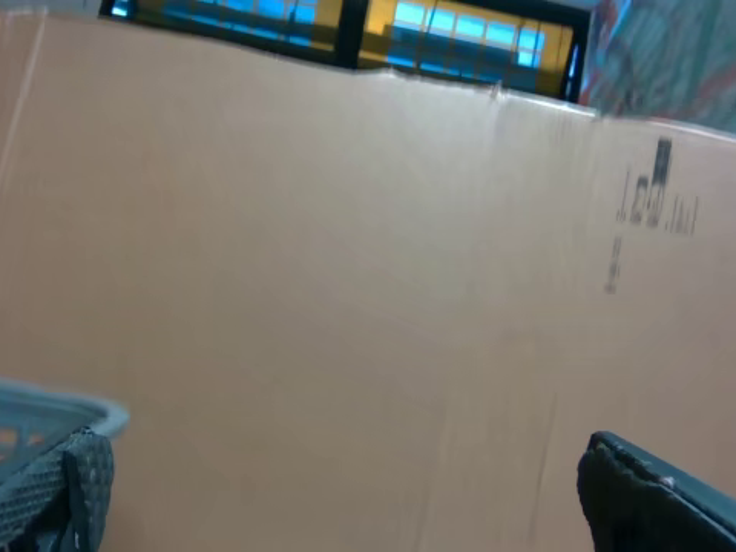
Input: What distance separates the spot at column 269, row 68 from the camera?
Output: The depth is 26.5in.
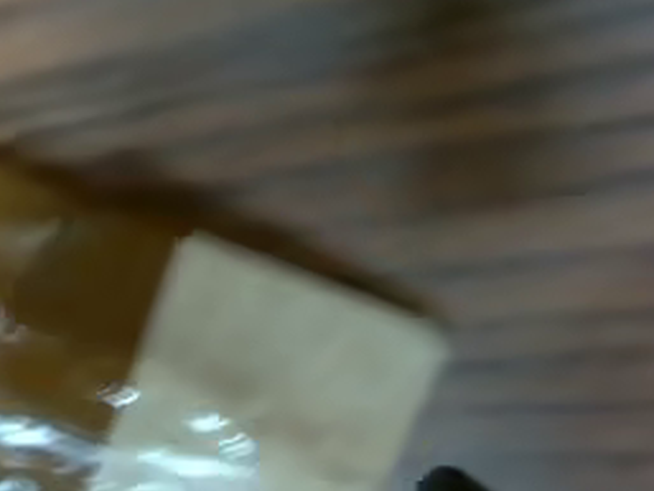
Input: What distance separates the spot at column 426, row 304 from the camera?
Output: The depth is 5.4in.
